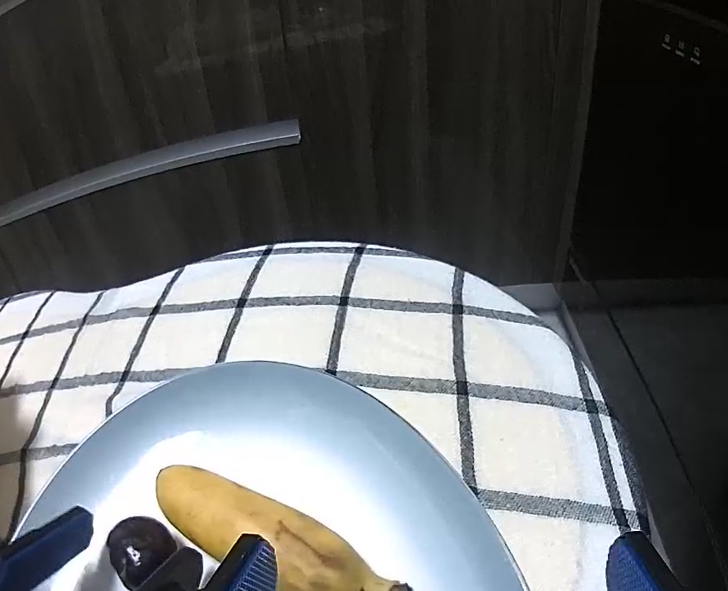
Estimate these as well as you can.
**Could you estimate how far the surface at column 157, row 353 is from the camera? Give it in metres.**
0.276

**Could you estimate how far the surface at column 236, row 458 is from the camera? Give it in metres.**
0.206

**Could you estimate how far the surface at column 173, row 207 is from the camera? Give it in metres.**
0.766

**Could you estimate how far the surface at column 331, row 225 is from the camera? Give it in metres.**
0.803

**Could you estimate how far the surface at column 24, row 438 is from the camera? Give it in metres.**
0.242

